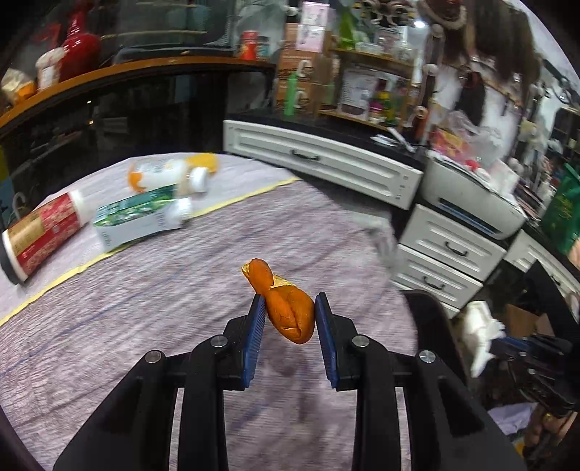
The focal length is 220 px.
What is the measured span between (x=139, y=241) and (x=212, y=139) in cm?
132.0

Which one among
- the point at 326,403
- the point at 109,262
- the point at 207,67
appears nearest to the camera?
the point at 326,403

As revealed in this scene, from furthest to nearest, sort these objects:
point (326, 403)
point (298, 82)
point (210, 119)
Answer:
point (210, 119), point (298, 82), point (326, 403)

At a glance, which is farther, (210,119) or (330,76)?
(210,119)

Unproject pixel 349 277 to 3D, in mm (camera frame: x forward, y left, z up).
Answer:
(240, -66, -38)

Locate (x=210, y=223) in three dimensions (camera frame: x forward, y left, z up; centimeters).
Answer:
(28.6, 10.8, 2.8)

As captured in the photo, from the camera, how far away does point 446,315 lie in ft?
1.312

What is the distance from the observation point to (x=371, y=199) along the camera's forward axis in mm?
840

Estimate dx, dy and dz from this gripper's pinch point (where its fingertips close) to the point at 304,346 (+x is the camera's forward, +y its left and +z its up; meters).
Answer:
(0.046, -0.012, -0.053)

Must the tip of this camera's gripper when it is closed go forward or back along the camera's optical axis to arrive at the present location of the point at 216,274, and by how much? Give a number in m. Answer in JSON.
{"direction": "forward", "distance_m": 0.093}

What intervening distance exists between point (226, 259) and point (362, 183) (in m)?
0.614

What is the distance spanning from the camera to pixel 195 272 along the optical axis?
0.220 m

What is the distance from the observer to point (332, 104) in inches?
34.38

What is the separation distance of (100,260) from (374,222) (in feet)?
2.553

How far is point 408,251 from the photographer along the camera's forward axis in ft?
2.489

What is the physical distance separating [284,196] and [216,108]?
1.228 meters

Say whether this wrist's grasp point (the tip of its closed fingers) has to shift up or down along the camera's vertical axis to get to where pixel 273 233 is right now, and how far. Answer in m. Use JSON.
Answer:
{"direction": "up", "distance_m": 0.048}

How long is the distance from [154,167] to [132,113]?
5.461ft

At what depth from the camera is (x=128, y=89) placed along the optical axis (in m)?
1.150

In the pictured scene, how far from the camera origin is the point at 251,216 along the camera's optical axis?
1.004 ft

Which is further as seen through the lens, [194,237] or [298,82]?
[298,82]

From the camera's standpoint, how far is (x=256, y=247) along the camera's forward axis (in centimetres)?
26.1

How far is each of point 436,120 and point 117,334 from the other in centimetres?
114.9

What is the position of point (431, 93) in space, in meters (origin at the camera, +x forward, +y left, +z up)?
(0.634, -0.596, 0.633)

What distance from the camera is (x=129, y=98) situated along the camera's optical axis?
1.187 m

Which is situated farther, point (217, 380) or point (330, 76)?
point (330, 76)

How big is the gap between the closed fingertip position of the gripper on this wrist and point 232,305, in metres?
0.090
